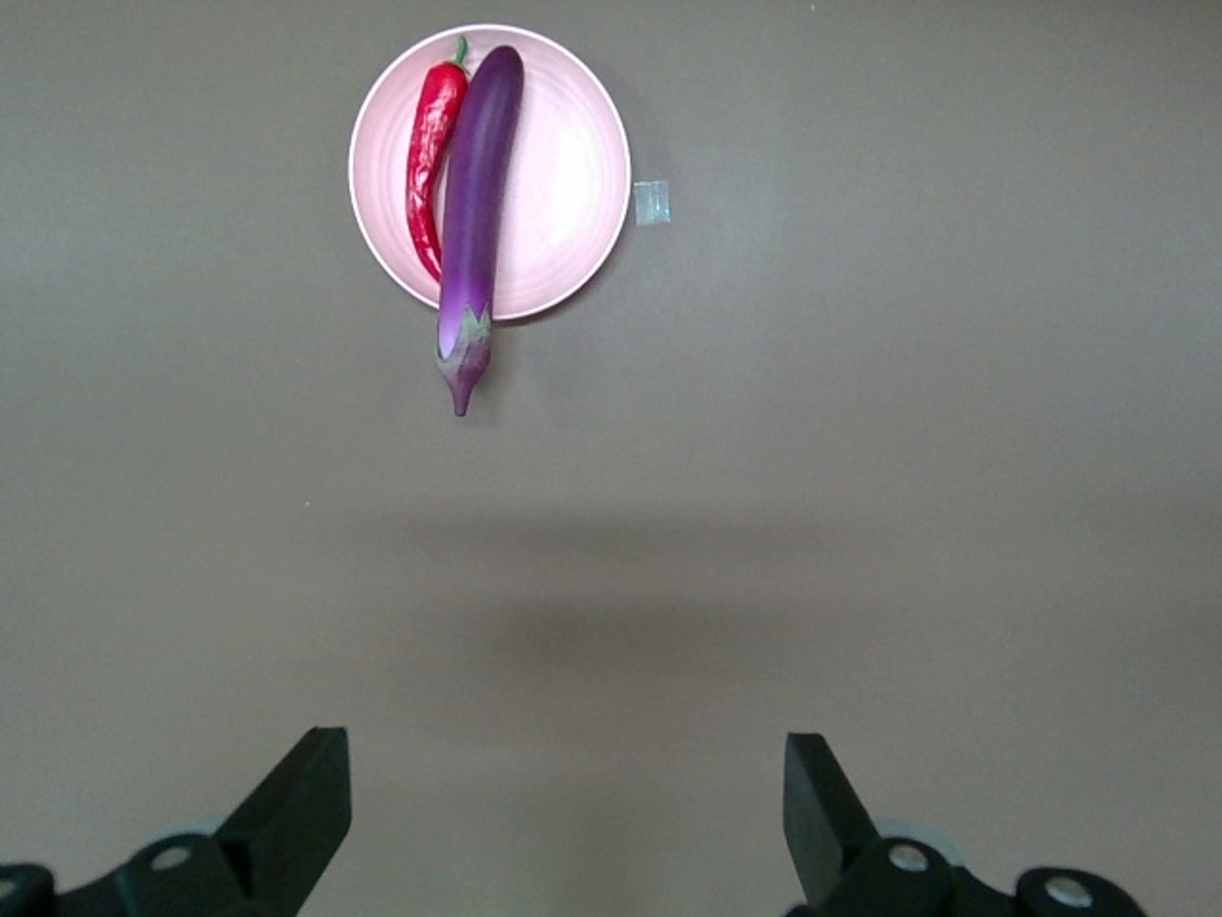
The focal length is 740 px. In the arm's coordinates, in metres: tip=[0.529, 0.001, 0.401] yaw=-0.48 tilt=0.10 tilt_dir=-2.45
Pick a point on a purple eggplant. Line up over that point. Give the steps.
Purple eggplant: at (485, 128)
Going straight down, the gripper lands at: (623, 454)
Error right in the picture: about -0.086 m
Error up in the picture: about 0.227 m
Picture right, in the arm's axes = (cos(yaw), sin(yaw)) = (cos(-0.48), sin(-0.48)) = (0.887, -0.462)
Picture up, in the arm's axes = (-sin(yaw), cos(yaw)) = (0.462, 0.887)
Move = error right * picture right + error up * picture up = -0.086 * (0.887, -0.462) + 0.227 * (0.462, 0.887) = (0.029, 0.241) m
Goal = tip + move = (0.529, 0.001) + (0.029, 0.241) = (0.558, 0.242) m
Length of the move = sqrt(0.029^2 + 0.241^2) = 0.243 m
Lined up already (within 0.02 m)? 0.243 >= 0.02, so no
